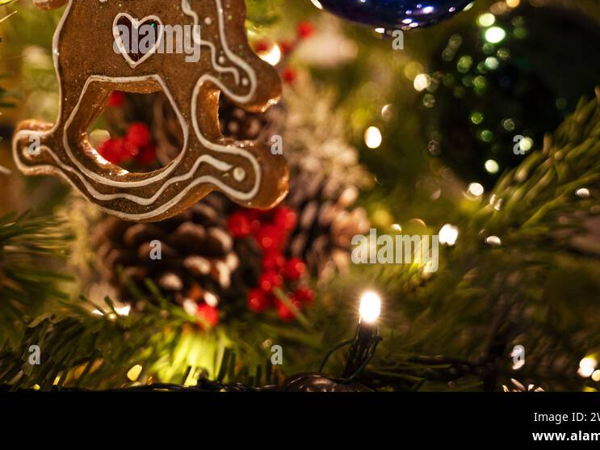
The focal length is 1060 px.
What's the biggest dimension of the green glitter ornament at (512, 85)?
Options: 0.8 in | 2.0 in | 1.3 in | 3.0 in
-> 3.0 in
Can you tell me whether the gingerbread rocking horse cookie at (149, 60) or the pine cone at (177, 260) is closer to the camera?
Options: the gingerbread rocking horse cookie | the pine cone
-> the gingerbread rocking horse cookie
